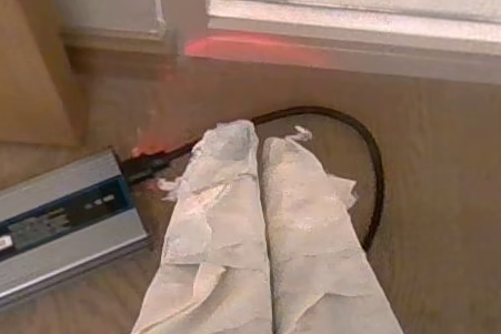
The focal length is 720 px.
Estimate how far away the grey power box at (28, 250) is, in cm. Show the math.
Real span ≈ 10.8 cm
Edges: (4, 189), (44, 290)
Span in the image = √((44 - 4)² + (290 - 189)²) = 109 px
Distance = focal length · real span / span in the image = 720 · 10.8 / 109 = 71.3 cm
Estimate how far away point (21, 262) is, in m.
0.697
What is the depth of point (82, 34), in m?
0.780
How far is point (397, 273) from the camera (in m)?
0.731
